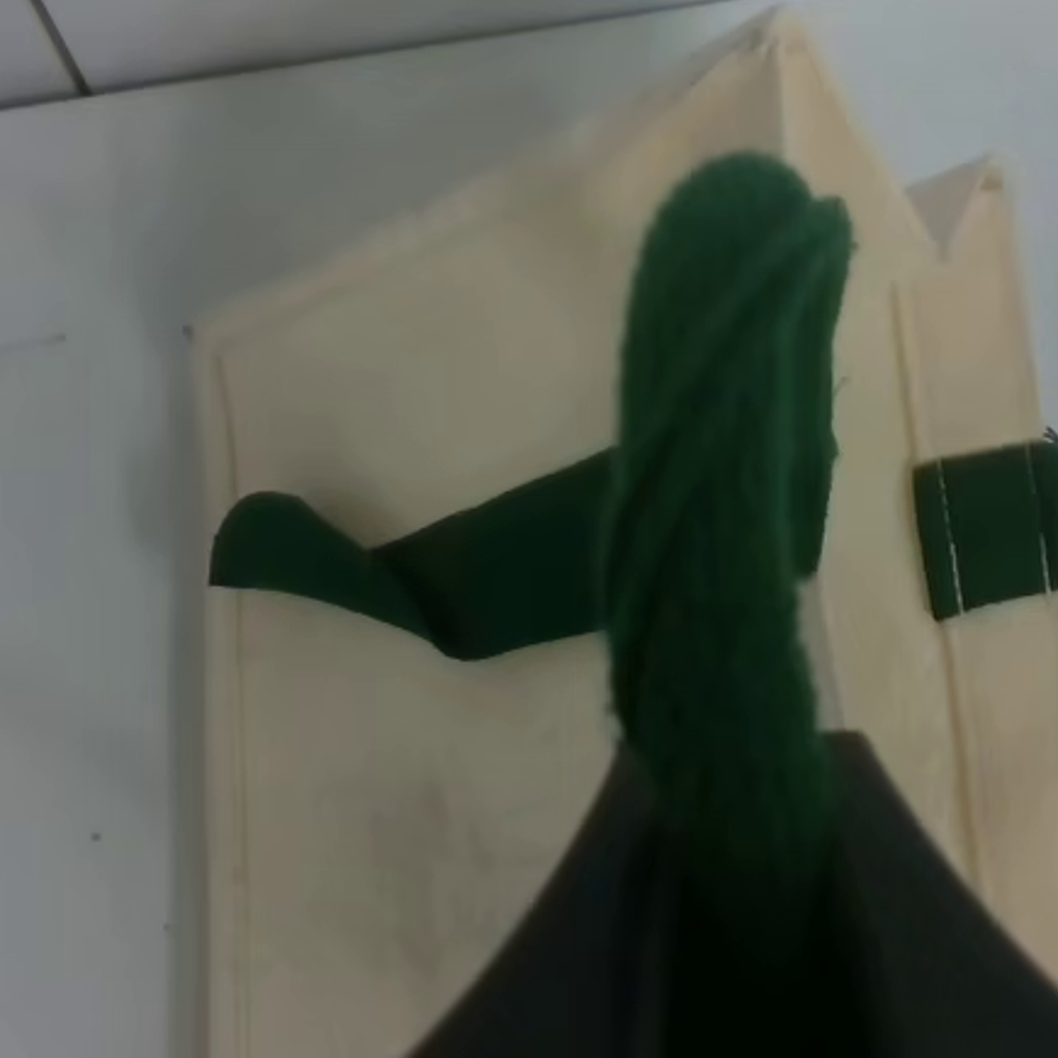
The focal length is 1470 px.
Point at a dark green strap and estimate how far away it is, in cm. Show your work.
Location: (1010, 516)
Opposite edges: (1000, 448), (1026, 594)
Size in pixels = √((1026 − 1000)² + (594 − 448)²) = 148 px
True size ≈ 4.8 cm
Depth = focal length × true size ÷ size in pixels = 1470 × 4.8 ÷ 148 = 47.7 cm
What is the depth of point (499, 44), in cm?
51.7
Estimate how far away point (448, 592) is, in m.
0.437
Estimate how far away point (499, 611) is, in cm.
43.3
